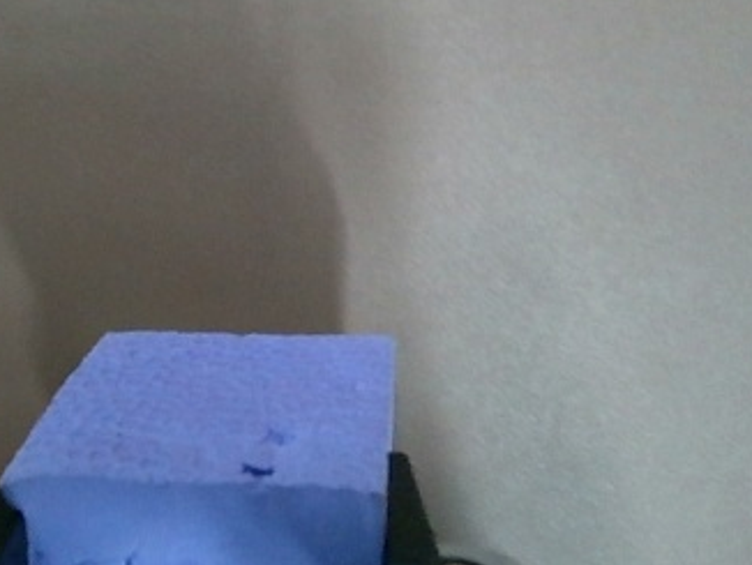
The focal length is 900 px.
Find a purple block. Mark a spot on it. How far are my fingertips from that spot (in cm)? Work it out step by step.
Where the fingertips would meet: pixel (214, 525), depth ≈ 16.4 cm
Purple block: pixel (199, 483), depth ≈ 12.5 cm
Forward = object depth - fingertip depth = 12.5 - 16.4 = -3.9 cm
Right of the fingertips ≈ 0.0 cm
Down from the fingertips ≈ -2.1 cm
Distance = sqrt(forward^2 + right^2 + down^2) = sqrt((-3.9)^2 + 0.0^2 + (-2.1)^2) = 4.4 cm
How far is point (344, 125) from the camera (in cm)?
20.2
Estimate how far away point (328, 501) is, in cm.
12.3
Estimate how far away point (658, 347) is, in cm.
21.1
